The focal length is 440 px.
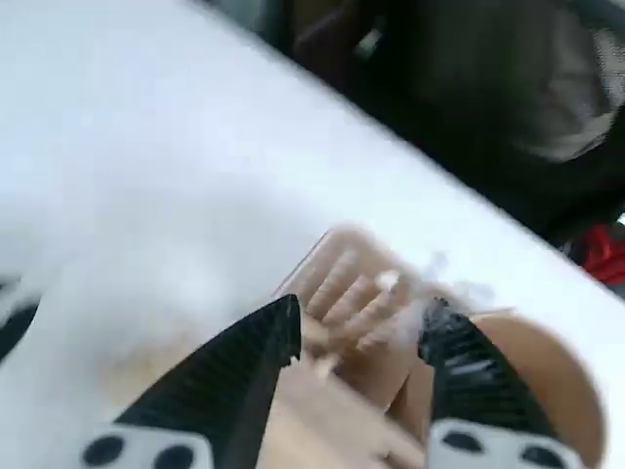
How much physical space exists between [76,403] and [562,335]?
1.293 feet

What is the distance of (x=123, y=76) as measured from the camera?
0.406m

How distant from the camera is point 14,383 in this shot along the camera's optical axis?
0.287 meters

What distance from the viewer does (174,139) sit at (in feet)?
1.285

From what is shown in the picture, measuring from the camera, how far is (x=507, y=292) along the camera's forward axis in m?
0.405

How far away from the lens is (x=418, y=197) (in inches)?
16.84

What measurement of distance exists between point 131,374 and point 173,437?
10.27 inches

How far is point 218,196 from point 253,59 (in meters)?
0.168

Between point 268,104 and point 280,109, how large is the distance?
0.045ft

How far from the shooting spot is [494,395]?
9.2 cm

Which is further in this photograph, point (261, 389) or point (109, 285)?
point (109, 285)

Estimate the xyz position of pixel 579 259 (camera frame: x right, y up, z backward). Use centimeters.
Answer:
(76.6, -7.3, -131.4)

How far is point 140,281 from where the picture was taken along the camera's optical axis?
33.3 cm

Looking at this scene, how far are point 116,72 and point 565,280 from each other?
46.4 cm

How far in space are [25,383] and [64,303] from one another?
0.056 metres

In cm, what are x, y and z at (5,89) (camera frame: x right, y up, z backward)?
(-26.6, 12.2, -36.9)

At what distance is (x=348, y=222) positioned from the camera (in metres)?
0.399

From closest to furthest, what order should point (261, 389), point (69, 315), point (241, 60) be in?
point (261, 389)
point (69, 315)
point (241, 60)

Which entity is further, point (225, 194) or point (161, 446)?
point (225, 194)

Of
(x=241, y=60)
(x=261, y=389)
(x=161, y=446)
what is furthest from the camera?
(x=241, y=60)

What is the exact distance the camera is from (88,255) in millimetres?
332

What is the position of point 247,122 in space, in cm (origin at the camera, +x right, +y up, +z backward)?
(-7.0, 10.7, -41.9)
